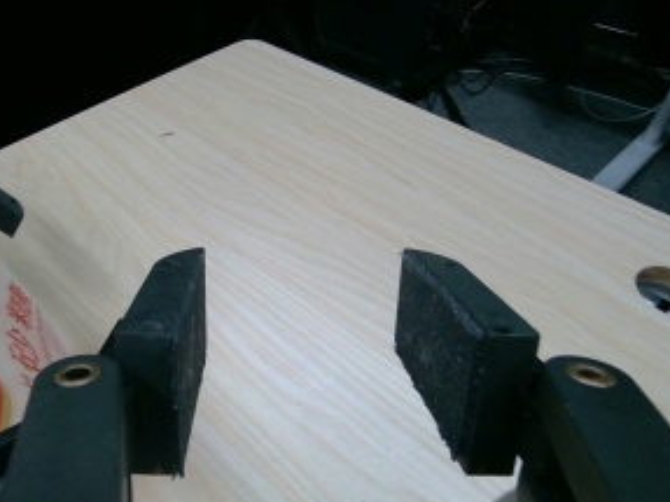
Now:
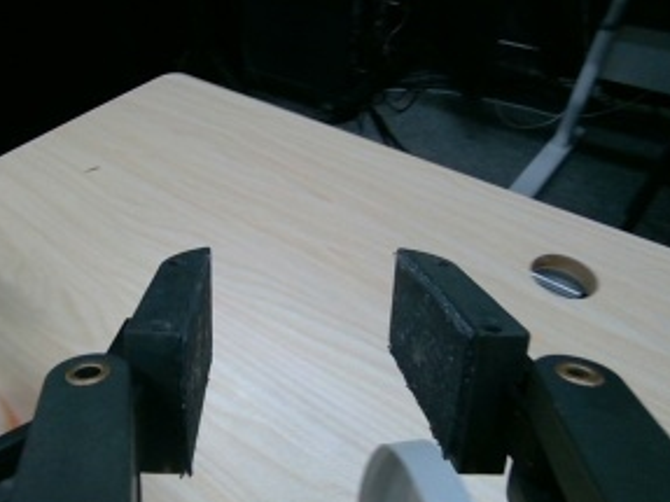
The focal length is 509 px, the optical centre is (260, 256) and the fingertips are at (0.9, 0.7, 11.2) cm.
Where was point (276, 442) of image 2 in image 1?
[349, 438]
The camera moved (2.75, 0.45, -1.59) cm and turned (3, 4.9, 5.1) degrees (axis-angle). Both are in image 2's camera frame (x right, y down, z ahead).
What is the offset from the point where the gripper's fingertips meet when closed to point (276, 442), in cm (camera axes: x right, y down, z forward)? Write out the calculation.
Match in image 1: (349, 438)
Lens distortion: small
Without the rotation = (349, 438) rotated by (-3, -4.9, -5.1) degrees = (323, 459)
Parallax in x = 323 - 276 = 47 px
Pixels from centre = 323 - 260 = 63 px
Depth = (focal length × move right - pixels from centre × move ahead) / parallax = (509 × 2.75 - 63 × (-1.59)) / 47 = (1399.75 - (-100.17)) / 47 = 1499.92 / 47 = 31.9 cm
Right of the camera = (x - centre x) × depth / focal length = (276 - 260) × 31.9 / 509 = 1.0 cm
Down from the camera = (y - centre y) × depth / focal length = (442 - 256) × 31.9 / 509 = 11.7 cm
Offset = (right, down, depth) - fingertips = (1.0, 11.7, 31.9) - (0.9, 0.7, 11.2) = (0.1, 11.0, 20.7) cm
Would the fingertips close on that exact spot? no
